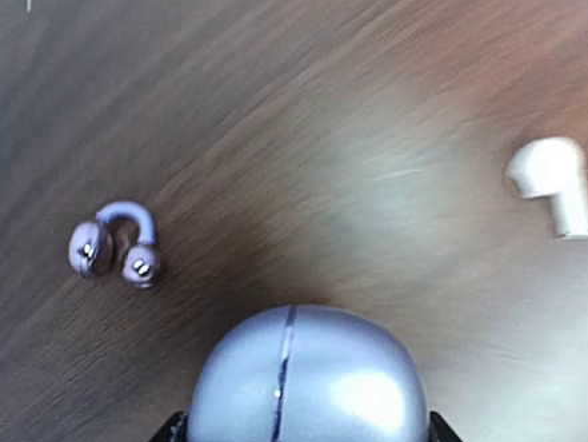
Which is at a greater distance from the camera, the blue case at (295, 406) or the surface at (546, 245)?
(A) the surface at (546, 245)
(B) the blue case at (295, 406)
(A) the surface at (546, 245)
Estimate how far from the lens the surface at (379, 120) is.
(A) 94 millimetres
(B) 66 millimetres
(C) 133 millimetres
(C) 133 millimetres
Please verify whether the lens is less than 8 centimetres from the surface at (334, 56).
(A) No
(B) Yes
(A) No
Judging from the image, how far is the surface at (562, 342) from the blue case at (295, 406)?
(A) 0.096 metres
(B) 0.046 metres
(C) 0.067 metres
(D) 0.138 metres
(A) 0.096 metres
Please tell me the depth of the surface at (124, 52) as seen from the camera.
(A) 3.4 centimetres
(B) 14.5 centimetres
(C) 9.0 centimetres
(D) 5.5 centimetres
(B) 14.5 centimetres
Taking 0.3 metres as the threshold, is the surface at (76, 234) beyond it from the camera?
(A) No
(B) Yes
(A) No
